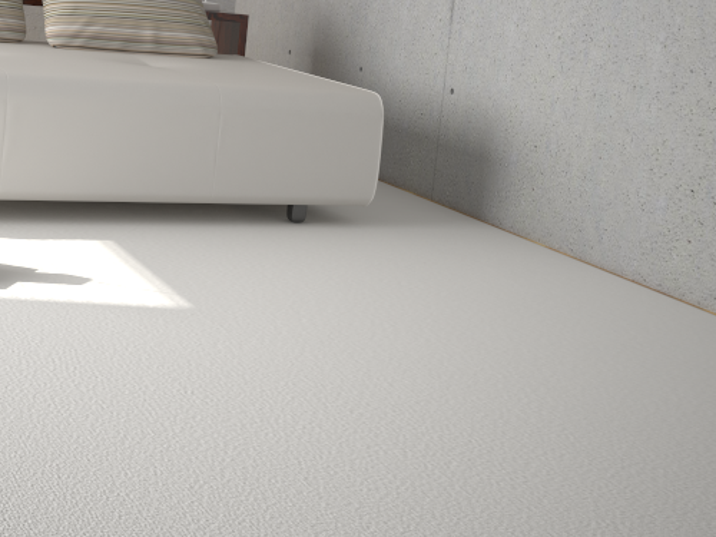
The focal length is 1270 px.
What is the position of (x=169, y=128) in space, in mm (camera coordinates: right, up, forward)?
(-664, 491, 4428)

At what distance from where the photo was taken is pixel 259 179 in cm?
464

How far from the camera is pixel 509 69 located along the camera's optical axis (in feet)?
17.0

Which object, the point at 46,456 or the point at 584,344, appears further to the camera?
the point at 584,344

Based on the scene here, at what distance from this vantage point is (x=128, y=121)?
4.35 meters

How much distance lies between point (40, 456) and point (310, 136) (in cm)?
245

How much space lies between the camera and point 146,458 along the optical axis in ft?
8.16

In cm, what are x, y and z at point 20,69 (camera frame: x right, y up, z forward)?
(-117, 68, 429)

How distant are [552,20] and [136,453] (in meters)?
2.99

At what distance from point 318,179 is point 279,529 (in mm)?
2609

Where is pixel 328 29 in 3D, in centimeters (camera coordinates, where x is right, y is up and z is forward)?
(-15, 125, 658)

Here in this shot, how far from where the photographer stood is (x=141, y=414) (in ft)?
8.89

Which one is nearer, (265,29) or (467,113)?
(467,113)

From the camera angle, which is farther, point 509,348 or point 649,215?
point 649,215

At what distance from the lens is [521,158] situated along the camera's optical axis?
201 inches

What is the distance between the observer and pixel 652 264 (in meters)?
4.47

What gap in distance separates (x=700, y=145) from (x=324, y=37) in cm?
284

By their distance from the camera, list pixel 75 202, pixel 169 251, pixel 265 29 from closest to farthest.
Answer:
pixel 169 251
pixel 75 202
pixel 265 29

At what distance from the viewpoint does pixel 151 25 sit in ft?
18.1

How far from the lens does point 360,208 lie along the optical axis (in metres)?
5.32

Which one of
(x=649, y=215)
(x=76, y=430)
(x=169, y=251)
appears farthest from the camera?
(x=649, y=215)

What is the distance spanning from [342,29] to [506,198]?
168 centimetres

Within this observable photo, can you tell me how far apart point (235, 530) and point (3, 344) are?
1053 mm
